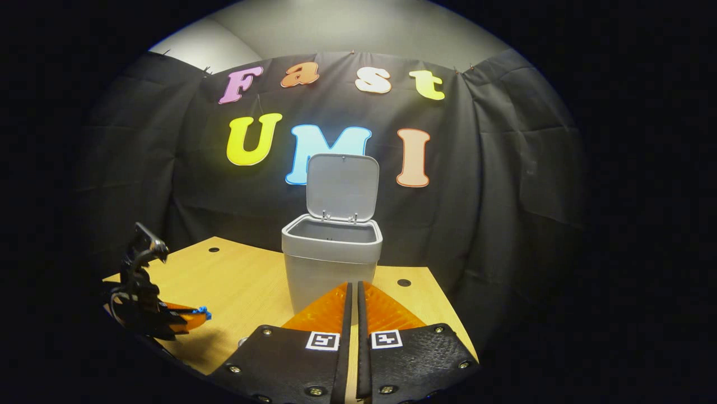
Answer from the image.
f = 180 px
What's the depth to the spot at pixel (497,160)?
Approximately 62.2 centimetres

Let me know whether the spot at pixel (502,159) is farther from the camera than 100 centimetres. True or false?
False

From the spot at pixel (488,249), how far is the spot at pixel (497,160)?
Approximately 48.0 centimetres

